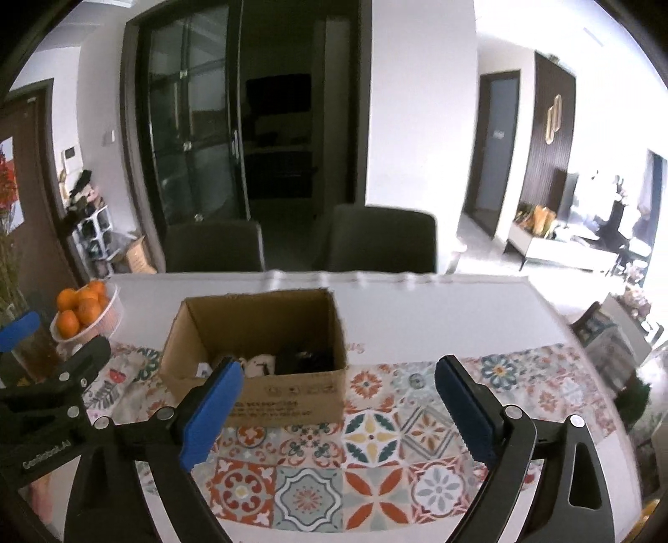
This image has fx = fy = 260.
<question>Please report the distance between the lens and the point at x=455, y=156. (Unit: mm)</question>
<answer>1217mm.</answer>
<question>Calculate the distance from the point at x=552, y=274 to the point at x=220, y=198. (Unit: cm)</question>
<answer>314.0cm.</answer>
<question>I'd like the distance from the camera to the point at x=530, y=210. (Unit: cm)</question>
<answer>206.8cm.</answer>
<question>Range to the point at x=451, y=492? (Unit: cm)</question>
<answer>25.2cm.</answer>
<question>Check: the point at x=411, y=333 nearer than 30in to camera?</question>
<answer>Yep.</answer>
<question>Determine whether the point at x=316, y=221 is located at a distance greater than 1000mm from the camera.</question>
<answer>Yep.</answer>
